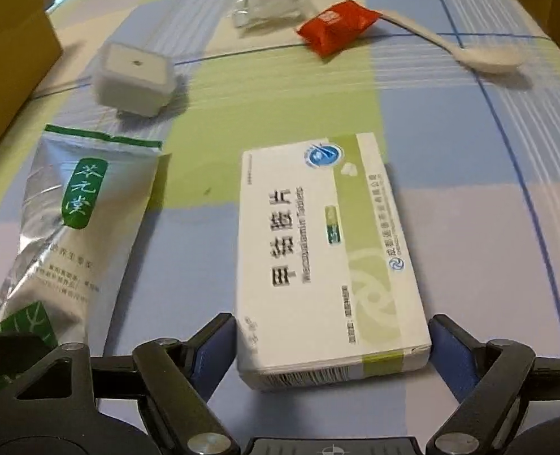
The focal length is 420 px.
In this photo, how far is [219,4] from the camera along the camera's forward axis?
1.382 ft

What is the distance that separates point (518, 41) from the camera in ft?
0.956

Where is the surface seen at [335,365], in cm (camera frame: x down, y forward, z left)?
(4.4, 12.8, -1.7)

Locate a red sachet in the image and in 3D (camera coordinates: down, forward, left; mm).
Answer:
[337, 27], at (-158, 307, -42)

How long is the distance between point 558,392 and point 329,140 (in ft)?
0.483

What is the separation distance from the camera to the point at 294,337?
0.136 m

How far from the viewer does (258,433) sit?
15.9 cm

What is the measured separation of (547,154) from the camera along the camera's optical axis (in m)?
0.215

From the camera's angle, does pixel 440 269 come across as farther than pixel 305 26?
No

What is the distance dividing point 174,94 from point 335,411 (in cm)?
26.7

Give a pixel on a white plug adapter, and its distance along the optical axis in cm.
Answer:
(133,84), 28.0 cm

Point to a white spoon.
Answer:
(472, 55)

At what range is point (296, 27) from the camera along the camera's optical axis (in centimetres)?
35.2

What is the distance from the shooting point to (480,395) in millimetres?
68

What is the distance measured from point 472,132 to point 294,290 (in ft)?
0.543

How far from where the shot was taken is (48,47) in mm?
412

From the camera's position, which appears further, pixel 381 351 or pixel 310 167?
pixel 310 167

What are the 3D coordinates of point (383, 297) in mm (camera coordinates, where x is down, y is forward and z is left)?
(24, 139, -35)

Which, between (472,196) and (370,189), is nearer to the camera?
(370,189)

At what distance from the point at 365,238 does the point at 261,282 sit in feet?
0.137
